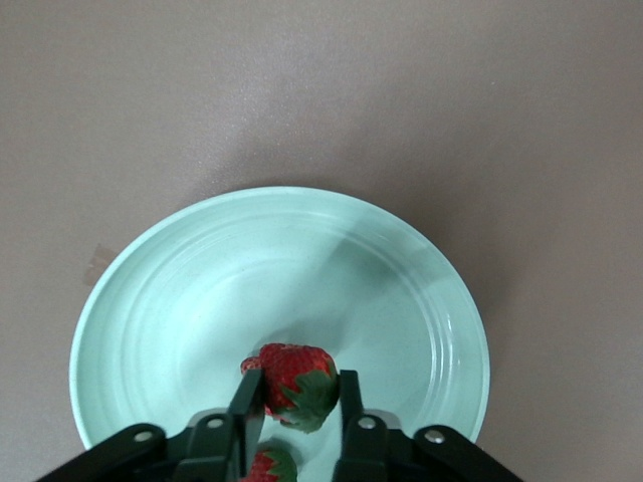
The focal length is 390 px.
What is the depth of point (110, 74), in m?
0.177
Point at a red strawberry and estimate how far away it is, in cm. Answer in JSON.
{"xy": [299, 372], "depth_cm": 14.2}
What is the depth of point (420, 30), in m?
0.179
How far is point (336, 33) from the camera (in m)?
0.178
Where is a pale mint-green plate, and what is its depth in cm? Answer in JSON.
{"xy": [248, 268], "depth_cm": 19.2}
